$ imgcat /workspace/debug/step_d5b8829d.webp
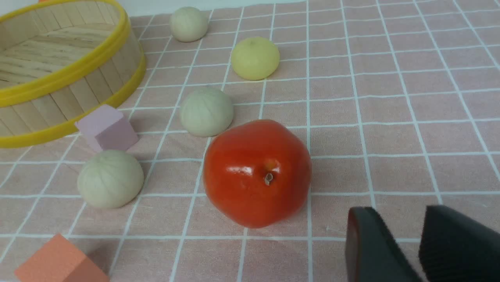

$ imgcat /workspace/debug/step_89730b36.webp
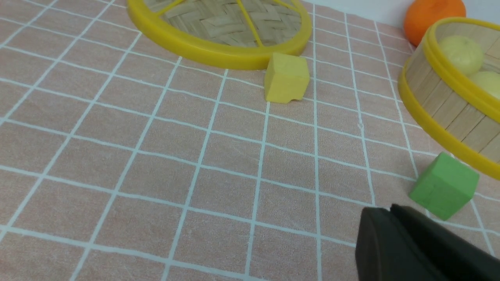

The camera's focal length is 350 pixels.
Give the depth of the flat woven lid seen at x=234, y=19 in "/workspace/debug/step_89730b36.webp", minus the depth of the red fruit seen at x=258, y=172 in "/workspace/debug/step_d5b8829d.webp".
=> 165 mm
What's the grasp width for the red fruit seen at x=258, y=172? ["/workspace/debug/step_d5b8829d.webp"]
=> 76 mm
